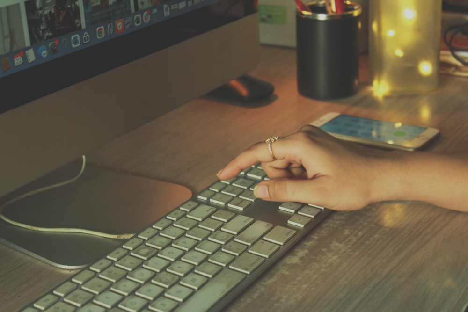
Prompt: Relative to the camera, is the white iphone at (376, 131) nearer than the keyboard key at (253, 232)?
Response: no

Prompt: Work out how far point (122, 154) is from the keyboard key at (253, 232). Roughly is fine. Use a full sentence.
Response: The distance of point (122, 154) from the keyboard key at (253, 232) is about 9 in.

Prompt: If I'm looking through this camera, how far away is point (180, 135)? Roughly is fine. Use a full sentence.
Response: The distance between the lens and point (180, 135) is 40 in.

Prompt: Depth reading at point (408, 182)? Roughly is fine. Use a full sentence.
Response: Measured from the camera, point (408, 182) is 33 in away.

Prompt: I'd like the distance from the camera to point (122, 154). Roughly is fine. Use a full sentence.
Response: From where the picture was taken, point (122, 154) is about 38 in away.

